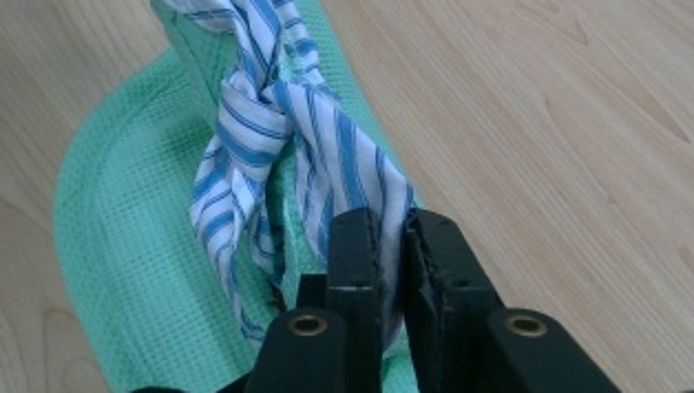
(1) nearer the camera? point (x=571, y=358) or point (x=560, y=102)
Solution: It looks like point (x=571, y=358) is nearer.
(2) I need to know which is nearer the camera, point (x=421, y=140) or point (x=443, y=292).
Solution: Point (x=443, y=292) is in front.
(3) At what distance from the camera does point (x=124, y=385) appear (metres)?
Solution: Roughly 0.150 meters.
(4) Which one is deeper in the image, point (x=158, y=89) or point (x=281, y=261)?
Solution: Point (x=158, y=89) is further away.
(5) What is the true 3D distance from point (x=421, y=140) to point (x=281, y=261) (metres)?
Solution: Somewhere around 0.124 meters.
